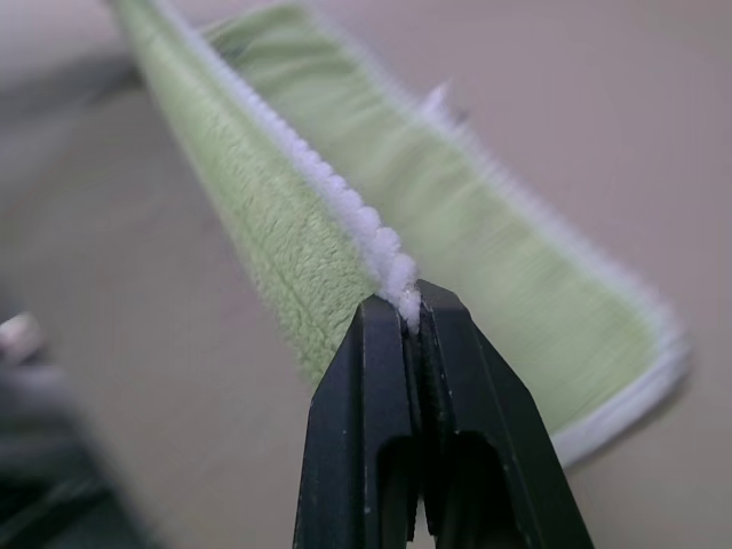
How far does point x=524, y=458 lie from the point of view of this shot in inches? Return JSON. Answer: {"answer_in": 2.3}
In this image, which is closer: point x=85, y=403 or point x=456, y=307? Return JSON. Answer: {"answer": "point x=456, y=307"}
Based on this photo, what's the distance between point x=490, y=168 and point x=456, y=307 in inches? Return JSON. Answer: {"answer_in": 7.5}
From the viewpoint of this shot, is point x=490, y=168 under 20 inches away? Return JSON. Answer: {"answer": true}
